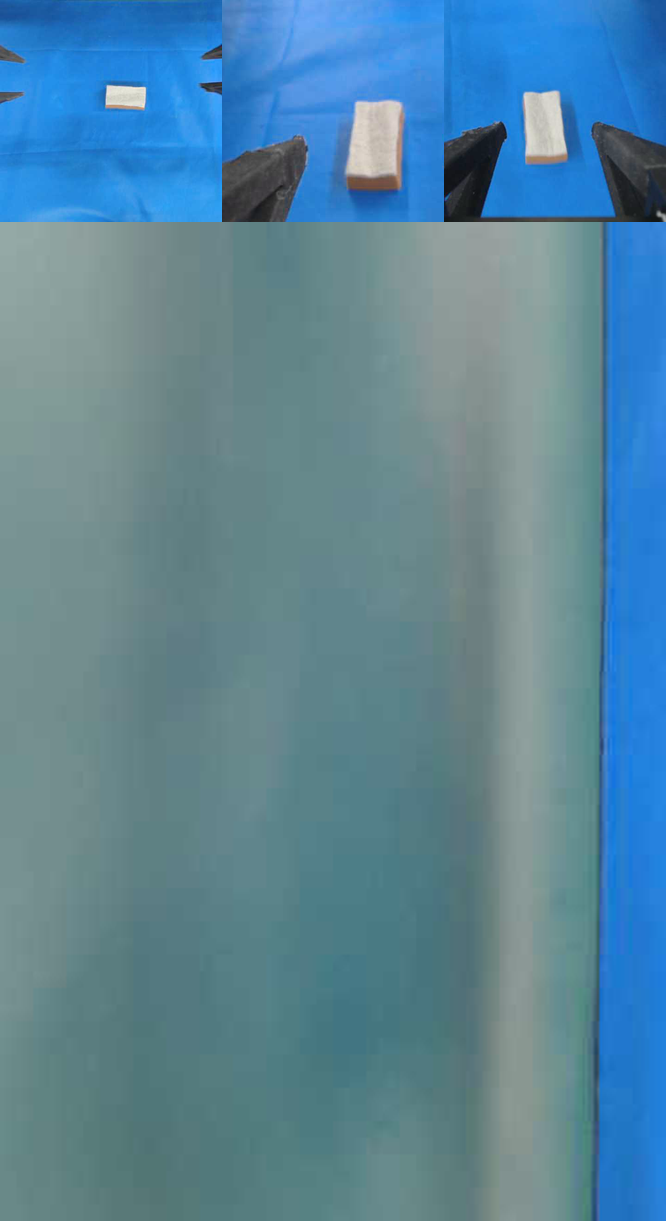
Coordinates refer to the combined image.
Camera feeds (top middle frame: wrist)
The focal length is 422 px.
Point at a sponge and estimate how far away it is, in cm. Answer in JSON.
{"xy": [374, 144], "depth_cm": 45.5}
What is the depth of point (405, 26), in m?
0.62
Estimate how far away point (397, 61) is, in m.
0.58
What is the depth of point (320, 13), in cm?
66.7
